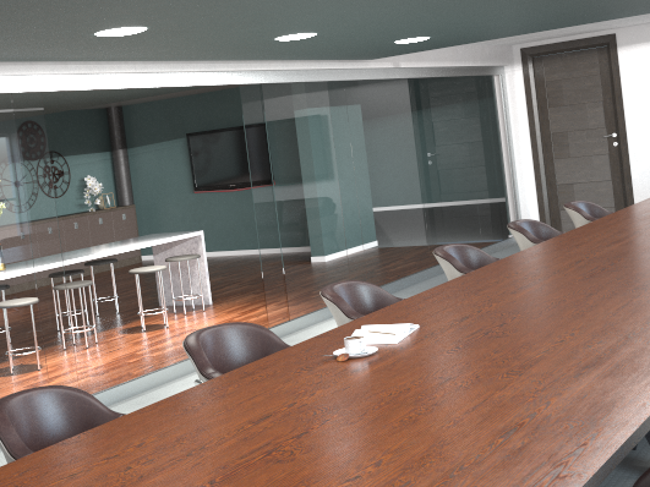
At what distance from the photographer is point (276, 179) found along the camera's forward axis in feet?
26.6

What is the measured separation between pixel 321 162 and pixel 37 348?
11.2 feet

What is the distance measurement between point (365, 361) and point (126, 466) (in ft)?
3.58

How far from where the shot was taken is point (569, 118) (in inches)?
479

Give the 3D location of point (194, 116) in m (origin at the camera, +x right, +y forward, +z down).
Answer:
(-1.78, 14.60, -1.72)

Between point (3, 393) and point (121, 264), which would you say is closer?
point (3, 393)

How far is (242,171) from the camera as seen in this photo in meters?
14.2

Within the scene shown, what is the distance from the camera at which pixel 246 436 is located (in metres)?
2.71

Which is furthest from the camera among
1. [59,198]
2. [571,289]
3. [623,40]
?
[59,198]

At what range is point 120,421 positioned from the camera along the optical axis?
2.99m

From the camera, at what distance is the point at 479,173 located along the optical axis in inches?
453

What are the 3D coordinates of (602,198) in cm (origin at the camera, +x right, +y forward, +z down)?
(299, 1212, -49)

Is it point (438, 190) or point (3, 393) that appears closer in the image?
point (3, 393)

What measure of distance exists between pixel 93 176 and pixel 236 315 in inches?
246

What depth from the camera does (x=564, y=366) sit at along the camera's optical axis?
10.2 feet

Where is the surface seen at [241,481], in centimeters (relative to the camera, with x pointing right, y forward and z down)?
(-18, 235, 51)

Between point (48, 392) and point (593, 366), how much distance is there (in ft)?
5.24

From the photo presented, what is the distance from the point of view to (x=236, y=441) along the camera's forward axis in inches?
105

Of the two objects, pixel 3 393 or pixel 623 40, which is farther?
pixel 623 40

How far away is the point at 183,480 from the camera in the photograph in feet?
7.88

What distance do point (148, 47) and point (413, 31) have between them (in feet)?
6.40

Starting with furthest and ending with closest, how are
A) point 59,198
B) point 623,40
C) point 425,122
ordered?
point 59,198 → point 623,40 → point 425,122

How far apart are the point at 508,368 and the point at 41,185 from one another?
3.62 metres
